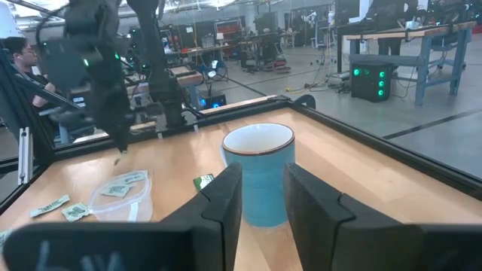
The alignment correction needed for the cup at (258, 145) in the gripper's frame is 1.1 centimeters right and 5.9 centimeters down.
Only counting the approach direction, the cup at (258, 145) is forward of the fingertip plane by 17.5 centimeters.
